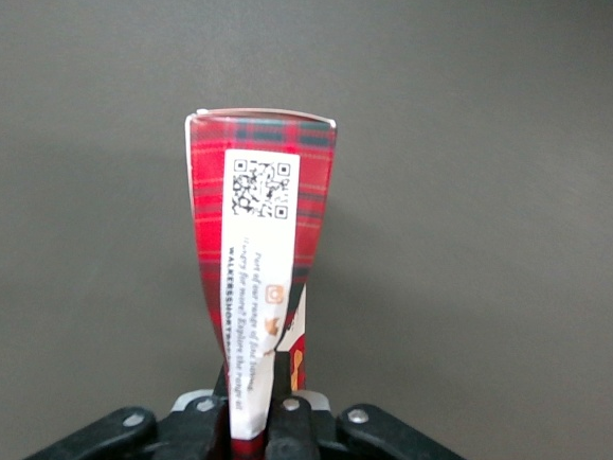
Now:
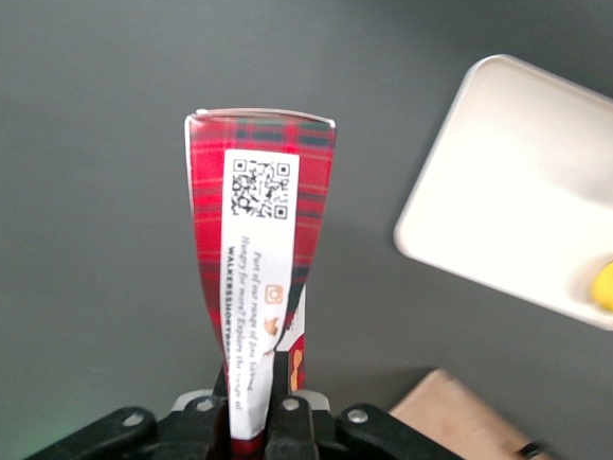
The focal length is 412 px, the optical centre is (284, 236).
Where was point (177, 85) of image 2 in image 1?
hidden
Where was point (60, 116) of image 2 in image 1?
[81, 242]
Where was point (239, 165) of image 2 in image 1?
moved
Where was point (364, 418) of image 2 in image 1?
on the gripper
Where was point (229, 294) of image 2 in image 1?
moved
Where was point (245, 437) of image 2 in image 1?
moved
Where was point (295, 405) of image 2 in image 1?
on the gripper
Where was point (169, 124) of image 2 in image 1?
hidden
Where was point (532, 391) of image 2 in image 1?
out of view
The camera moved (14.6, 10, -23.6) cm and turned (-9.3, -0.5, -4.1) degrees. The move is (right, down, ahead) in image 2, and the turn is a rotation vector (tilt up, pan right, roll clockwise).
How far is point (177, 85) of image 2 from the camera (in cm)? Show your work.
Match in image 1: hidden, so can't triangulate
Depth by eye ≈ 49.6 cm
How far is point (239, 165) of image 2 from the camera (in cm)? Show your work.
Match in image 1: it moved, so can't triangulate
Depth by eye ≈ 10.4 cm
